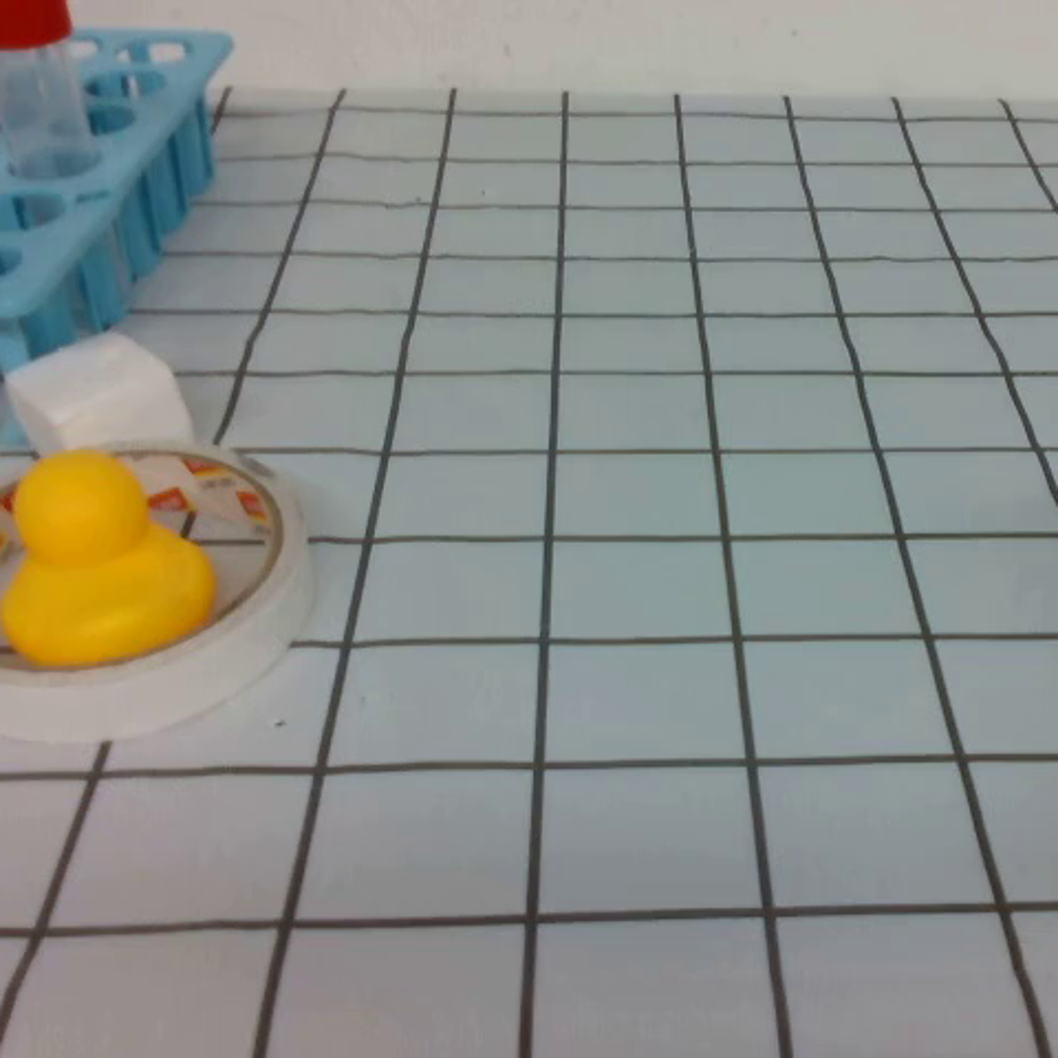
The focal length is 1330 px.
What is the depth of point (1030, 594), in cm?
33.7
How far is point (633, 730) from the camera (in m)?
0.294
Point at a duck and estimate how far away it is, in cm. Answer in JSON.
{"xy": [106, 589], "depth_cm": 28.2}
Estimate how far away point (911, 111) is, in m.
0.555
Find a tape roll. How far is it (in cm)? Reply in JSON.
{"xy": [126, 699], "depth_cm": 27.6}
